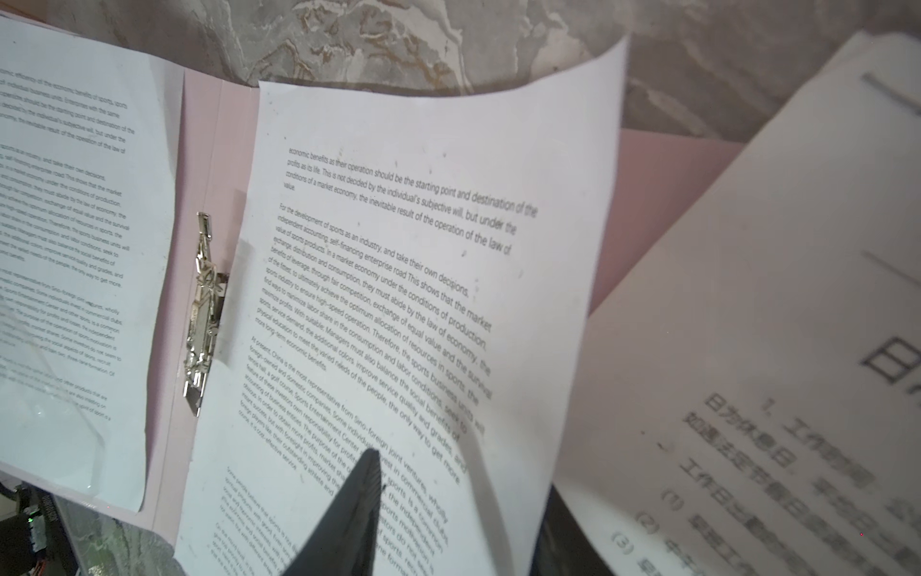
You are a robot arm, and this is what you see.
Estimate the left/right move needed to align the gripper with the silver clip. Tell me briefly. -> Approximately 13.0 cm to the left.
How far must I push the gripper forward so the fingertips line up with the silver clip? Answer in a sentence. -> That'd be 10.7 cm.
